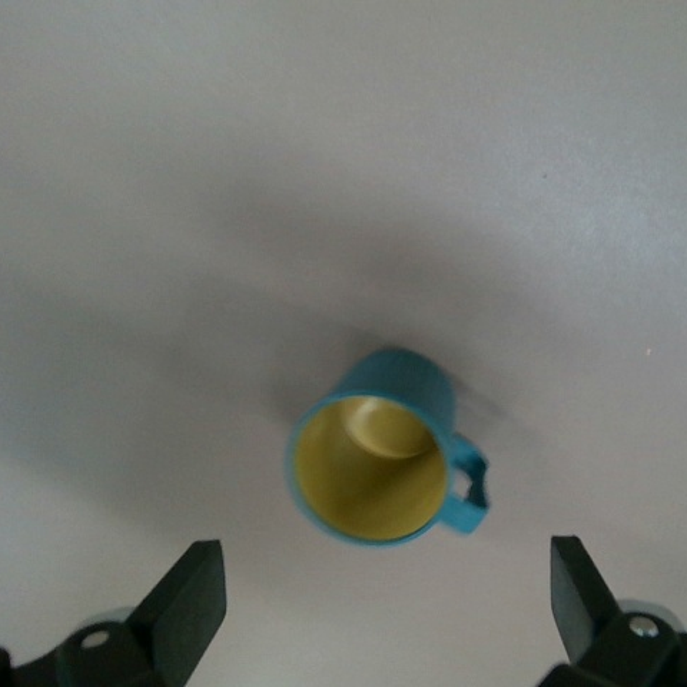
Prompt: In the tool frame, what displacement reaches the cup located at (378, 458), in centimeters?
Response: left 1.6; down 3.3; forward 18.4

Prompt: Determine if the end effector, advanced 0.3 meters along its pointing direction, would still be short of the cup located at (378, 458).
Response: no

